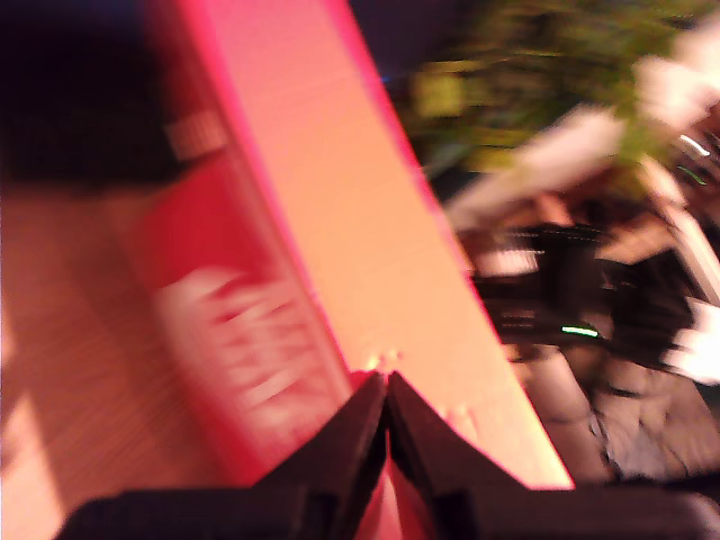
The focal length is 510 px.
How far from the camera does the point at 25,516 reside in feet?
0.911

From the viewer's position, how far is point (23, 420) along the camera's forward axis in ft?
0.968

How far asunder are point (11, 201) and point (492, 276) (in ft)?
1.280

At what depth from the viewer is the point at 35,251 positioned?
13.34 inches

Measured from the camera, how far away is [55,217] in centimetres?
35.8

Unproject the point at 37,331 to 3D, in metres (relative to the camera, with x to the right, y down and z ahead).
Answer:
(-0.209, 0.032, 0.320)

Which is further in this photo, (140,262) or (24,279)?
(140,262)

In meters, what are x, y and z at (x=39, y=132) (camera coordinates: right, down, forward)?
(-0.241, -0.108, 0.370)

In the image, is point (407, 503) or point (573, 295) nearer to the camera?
point (407, 503)

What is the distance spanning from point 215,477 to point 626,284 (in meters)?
0.377

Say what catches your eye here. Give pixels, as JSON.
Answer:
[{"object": "lid", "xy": [371, 225]}]

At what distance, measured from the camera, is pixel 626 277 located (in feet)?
1.507

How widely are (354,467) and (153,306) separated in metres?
0.337

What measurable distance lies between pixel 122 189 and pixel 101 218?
0.034 meters

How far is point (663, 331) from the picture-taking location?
444 millimetres

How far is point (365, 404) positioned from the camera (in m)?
0.111

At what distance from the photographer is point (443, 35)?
0.583 metres

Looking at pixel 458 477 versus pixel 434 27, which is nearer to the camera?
pixel 458 477
